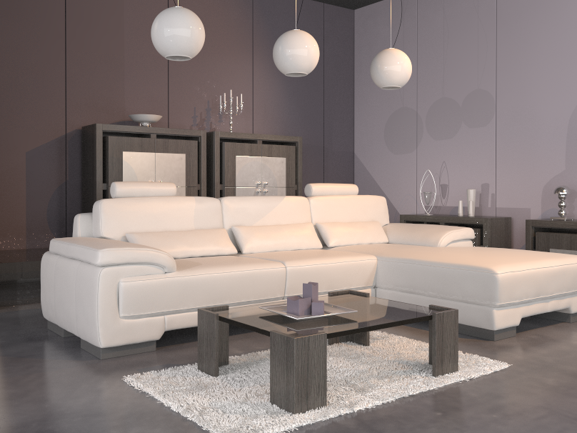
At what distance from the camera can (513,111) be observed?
5939mm

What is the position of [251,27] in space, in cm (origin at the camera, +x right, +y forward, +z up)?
(-40, 674, 203)

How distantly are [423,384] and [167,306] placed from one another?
1.30 meters

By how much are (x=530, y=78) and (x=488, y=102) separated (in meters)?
0.48

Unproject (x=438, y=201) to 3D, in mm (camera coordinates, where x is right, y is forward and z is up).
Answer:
(1586, 6675, 156)

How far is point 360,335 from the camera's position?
10.7 feet

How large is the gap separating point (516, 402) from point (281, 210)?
2.30 m

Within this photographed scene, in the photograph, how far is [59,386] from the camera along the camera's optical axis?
102 inches

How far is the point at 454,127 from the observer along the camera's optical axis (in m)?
6.48

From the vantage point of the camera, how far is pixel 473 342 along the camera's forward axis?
336 cm

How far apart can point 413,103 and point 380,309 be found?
451 cm

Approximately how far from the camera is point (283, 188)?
6559mm

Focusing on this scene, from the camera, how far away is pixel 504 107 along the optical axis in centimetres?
601

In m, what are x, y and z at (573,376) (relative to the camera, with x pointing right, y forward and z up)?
(1.23, 2.76, -0.69)

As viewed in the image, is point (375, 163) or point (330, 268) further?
point (375, 163)

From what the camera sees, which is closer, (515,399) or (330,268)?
(515,399)

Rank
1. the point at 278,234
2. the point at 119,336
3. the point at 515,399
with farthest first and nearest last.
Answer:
the point at 278,234, the point at 119,336, the point at 515,399

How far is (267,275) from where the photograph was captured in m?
3.51

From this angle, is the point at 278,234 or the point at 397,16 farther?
the point at 397,16

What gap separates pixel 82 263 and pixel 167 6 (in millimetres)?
3761

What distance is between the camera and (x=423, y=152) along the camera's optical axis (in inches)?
269

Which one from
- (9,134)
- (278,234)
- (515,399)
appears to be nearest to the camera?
(515,399)

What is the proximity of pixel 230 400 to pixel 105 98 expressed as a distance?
4114mm
